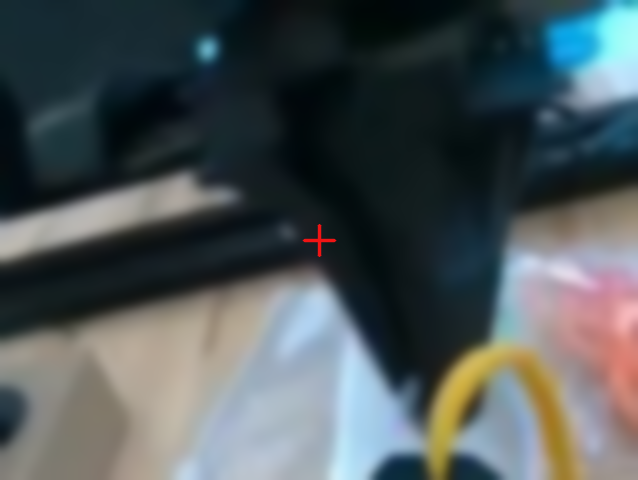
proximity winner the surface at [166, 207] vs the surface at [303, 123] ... The surface at [303, 123]
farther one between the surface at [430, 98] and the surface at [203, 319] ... The surface at [203, 319]
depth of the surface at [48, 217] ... 31.5in
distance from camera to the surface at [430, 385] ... 8.5in
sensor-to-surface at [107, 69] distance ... 6.6in
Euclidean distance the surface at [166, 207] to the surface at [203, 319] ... 6.4in
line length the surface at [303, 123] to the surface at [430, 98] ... 1.3in
